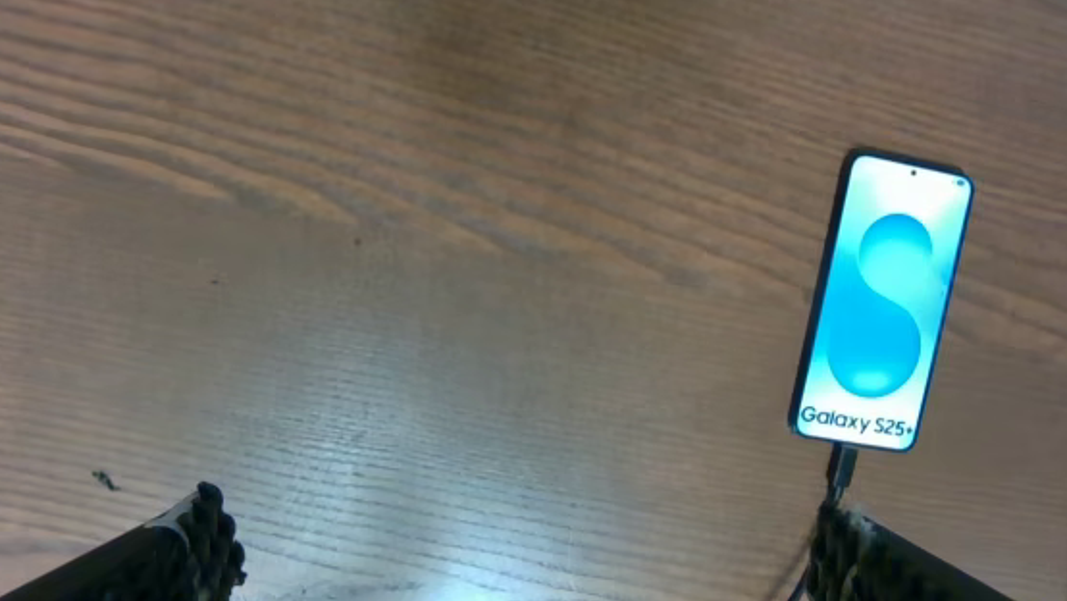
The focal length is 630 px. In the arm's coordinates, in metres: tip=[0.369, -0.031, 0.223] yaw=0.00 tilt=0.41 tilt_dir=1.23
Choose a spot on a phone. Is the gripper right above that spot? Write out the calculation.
Phone: at (896, 234)
Going straight down, the gripper lands at: (459, 360)
Offset right in the picture ~ 0.234 m
Offset up in the picture ~ 0.070 m
Picture right, in the arm's axes = (cos(yaw), sin(yaw)) = (cos(0.00), sin(0.00)) = (1.000, 0.000)
Picture up, in the arm's axes = (-sin(yaw), cos(yaw)) = (0.000, 1.000)
Move = offset right * picture right + offset up * picture up = 0.234 * (1.000, 0.000) + 0.070 * (0.000, 1.000) = (0.234, 0.070) m
New position = tip + move = (0.369, -0.031) + (0.234, 0.070) = (0.603, 0.039) m
Length of the move = sqrt(0.234**2 + 0.070**2) = 0.244 m
Lined up (within 0.02 m)? 0.244 >= 0.02, so no
